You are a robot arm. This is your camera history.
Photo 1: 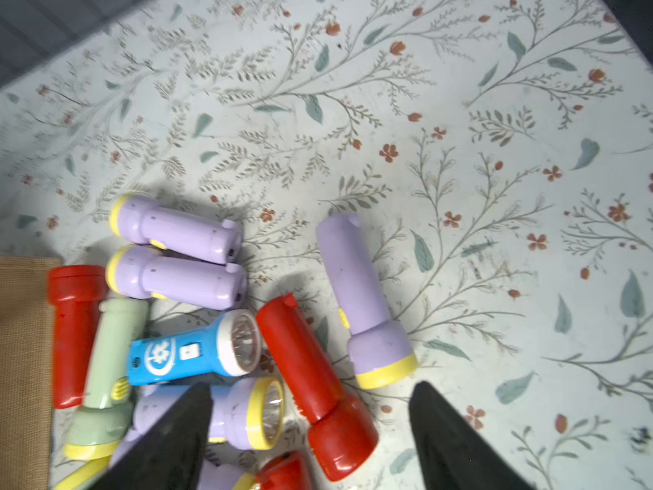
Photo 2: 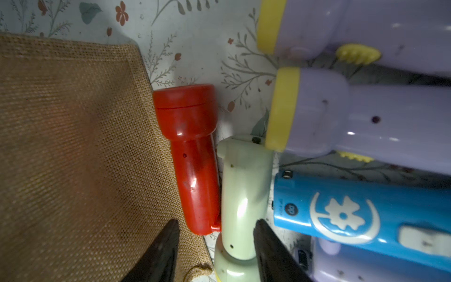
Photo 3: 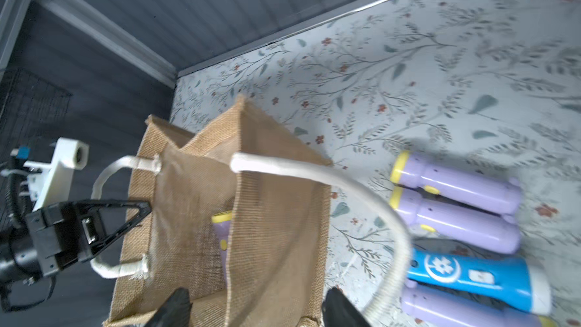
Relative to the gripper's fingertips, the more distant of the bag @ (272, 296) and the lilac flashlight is the lilac flashlight.
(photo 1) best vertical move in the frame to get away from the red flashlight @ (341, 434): up
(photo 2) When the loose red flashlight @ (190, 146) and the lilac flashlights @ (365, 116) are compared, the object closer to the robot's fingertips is the loose red flashlight.
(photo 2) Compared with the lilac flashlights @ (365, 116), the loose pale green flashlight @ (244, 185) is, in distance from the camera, farther.
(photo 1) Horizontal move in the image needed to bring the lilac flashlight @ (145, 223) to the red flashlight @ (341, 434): right.
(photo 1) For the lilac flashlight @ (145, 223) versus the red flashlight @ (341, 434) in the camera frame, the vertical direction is up.
